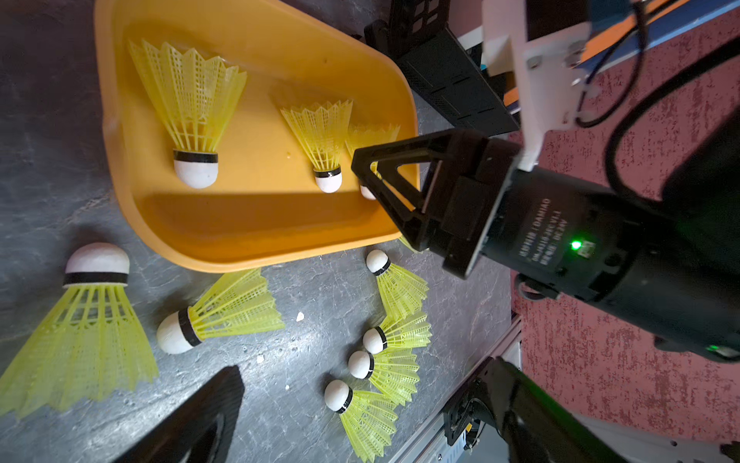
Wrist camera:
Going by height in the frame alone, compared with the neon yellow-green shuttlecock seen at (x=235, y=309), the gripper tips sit lower.
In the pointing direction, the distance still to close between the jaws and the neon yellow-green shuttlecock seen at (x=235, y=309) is 7.6 centimetres.
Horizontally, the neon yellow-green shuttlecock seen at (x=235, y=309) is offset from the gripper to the left.
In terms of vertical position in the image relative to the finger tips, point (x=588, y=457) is further down.
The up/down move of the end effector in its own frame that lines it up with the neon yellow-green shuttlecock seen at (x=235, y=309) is 4.0 centimetres down.
